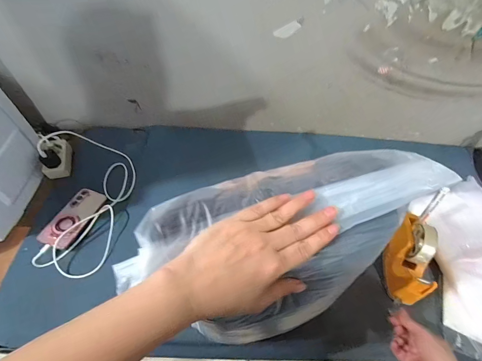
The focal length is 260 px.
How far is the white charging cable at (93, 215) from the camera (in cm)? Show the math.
Edge pixels: (75, 132), (75, 279)
Actual size ≈ 36.6 cm
Apparent size = 279 - 132 = 147 px
Distance = focal length · actual size / apparent size = 260 · 36.6 / 147 = 64.7 cm
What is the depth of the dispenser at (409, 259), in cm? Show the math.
Edge pixels: (409, 212), (410, 305)
Actual size ≈ 20.0 cm
Apparent size = √((410 - 409)² + (305 - 212)²) = 93 px
Distance = focal length · actual size / apparent size = 260 · 20.0 / 93 = 55.9 cm
